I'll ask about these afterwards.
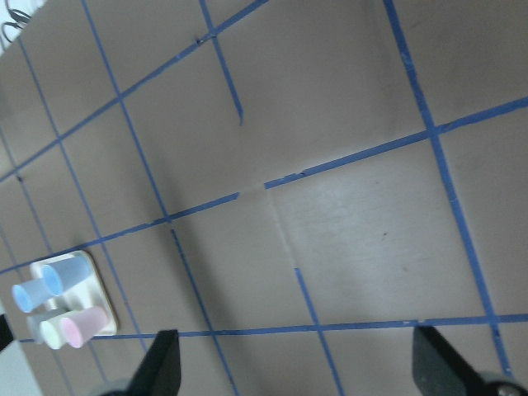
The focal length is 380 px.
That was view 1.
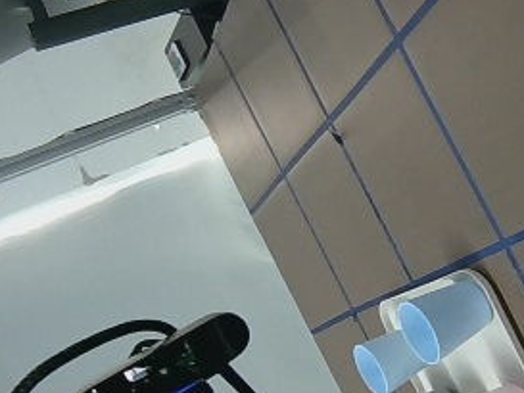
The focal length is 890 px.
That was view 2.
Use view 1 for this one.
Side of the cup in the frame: left.
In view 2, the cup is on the right.
